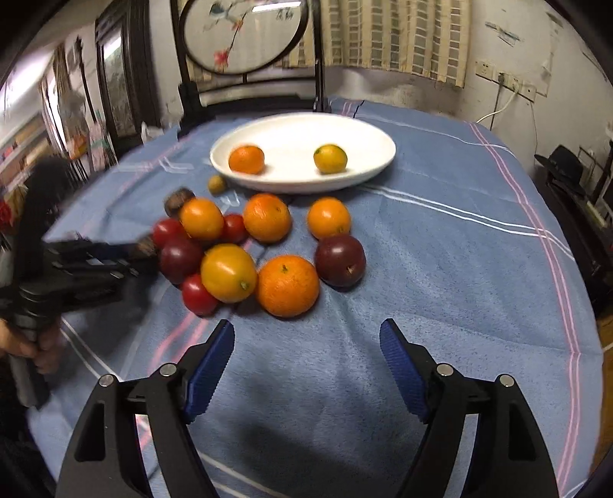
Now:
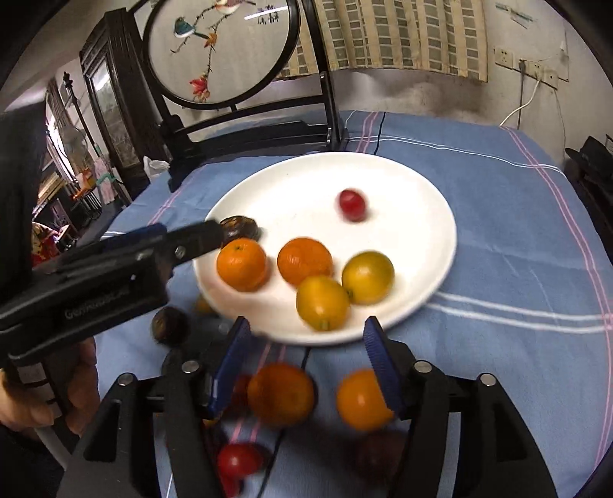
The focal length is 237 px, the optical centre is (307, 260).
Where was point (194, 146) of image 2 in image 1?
[204, 108]
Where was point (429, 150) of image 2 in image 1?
[392, 126]
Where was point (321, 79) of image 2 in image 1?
[315, 64]
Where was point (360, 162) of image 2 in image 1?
[336, 121]
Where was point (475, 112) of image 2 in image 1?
[452, 114]
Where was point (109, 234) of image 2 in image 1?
[118, 168]
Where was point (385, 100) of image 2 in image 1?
[371, 96]
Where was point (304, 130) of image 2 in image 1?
[296, 102]
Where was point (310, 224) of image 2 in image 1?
[295, 152]
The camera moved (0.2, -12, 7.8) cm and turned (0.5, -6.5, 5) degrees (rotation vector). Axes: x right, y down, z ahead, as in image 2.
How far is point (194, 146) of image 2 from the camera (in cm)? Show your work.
In image 1: (204, 108)
Lens distortion: too large to triangulate
Depth ≈ 42.2 cm
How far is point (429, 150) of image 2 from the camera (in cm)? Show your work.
In image 1: (392, 126)
Lens distortion: too large to triangulate
Depth ≈ 32.8 cm
